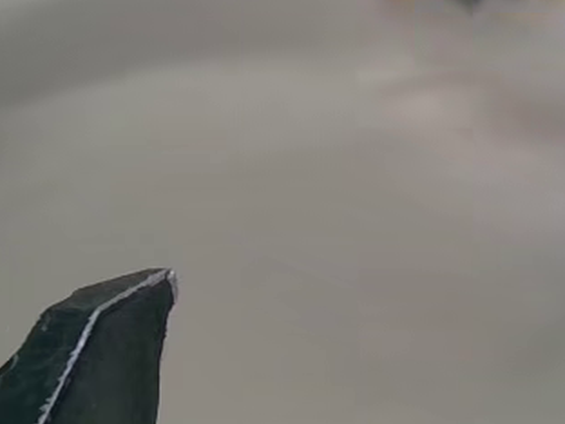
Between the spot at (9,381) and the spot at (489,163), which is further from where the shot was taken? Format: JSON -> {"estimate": "spot at (489,163)"}
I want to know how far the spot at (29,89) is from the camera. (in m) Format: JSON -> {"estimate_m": 0.332}
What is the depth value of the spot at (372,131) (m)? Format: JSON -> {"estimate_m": 0.289}
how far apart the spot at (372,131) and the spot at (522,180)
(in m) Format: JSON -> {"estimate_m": 0.063}
